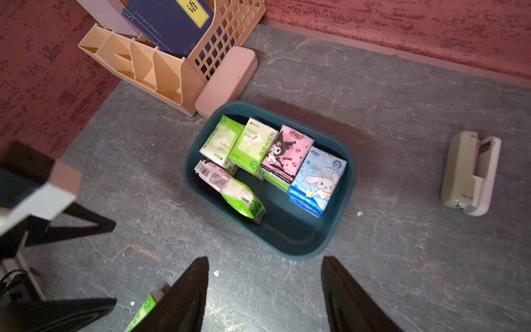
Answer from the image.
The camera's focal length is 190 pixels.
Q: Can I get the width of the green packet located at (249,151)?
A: 5.2 centimeters
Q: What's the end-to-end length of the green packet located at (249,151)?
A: 7.3 centimeters
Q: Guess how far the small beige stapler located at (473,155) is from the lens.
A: 24.5 centimeters
